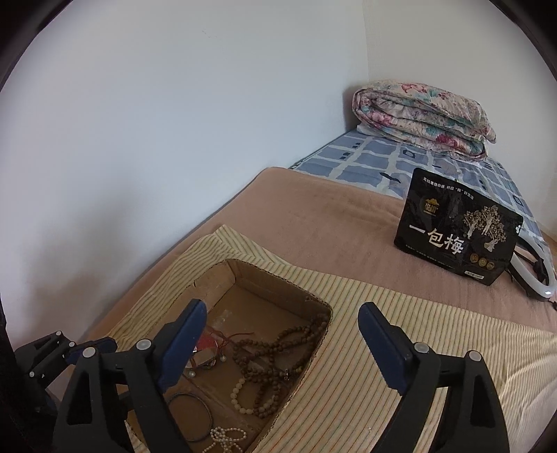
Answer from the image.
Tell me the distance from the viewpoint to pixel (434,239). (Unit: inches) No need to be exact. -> About 12 in.
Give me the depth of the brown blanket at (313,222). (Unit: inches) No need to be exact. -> About 17 in.
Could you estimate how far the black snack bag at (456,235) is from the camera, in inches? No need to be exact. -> The depth is 11 in.
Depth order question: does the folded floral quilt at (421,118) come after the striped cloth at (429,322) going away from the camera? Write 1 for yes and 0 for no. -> 1
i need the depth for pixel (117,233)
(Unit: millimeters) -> Roughly 314 mm.
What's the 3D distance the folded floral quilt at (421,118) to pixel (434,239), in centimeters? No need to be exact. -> That's roughly 80 cm.
